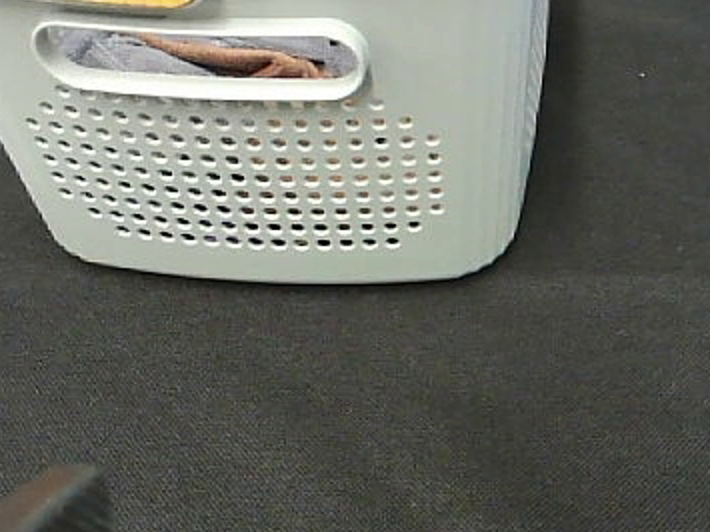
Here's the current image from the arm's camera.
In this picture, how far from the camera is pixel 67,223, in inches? 18.6 inches
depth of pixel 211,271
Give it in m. 0.475 metres
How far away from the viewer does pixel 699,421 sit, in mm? 407 millimetres
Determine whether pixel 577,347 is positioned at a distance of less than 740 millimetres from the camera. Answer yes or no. yes
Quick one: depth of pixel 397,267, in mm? 458 millimetres
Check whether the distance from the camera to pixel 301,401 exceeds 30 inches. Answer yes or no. no
